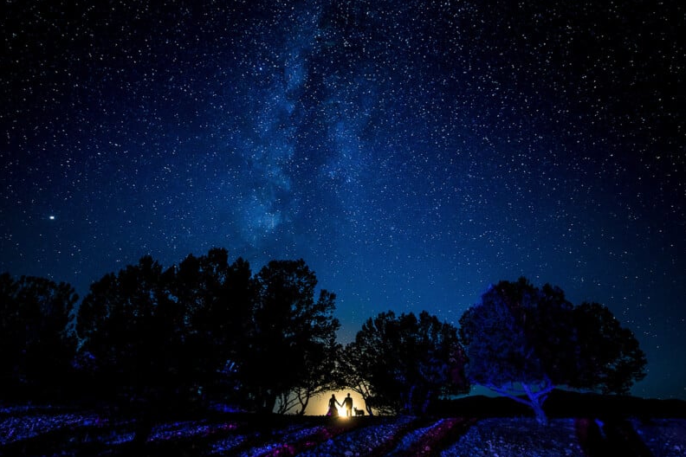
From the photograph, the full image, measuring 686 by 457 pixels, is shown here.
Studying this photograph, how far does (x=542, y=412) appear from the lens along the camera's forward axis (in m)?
18.6

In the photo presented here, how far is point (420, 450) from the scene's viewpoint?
14723mm

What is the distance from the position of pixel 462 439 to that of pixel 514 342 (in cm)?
777

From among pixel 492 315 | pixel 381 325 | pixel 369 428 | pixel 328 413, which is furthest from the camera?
pixel 381 325

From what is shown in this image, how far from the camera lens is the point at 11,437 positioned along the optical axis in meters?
14.3

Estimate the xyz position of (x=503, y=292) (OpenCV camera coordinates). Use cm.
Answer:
(1222, 500, 2333)

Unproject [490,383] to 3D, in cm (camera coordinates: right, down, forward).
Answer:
(1056, 1126, 2187)

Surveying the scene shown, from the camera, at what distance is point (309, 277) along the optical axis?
3194cm

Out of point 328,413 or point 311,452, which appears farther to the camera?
point 328,413

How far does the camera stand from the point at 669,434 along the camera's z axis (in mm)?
15431

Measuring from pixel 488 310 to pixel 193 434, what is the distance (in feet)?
67.3

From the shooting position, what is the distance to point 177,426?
18145 mm

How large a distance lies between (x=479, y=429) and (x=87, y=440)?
2023 centimetres

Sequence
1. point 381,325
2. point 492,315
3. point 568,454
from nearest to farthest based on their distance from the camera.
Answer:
point 568,454, point 492,315, point 381,325

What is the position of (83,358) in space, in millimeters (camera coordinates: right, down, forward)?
(-18994, 9710, 22627)

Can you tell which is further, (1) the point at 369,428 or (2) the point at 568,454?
(1) the point at 369,428

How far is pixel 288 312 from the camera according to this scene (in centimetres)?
3001

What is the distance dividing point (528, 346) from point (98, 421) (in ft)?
88.2

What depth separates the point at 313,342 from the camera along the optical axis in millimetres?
31231

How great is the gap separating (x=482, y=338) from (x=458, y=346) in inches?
544

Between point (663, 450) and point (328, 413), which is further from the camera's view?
point (328, 413)

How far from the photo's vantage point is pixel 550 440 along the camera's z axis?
49.9 feet

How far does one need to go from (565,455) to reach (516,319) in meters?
8.88
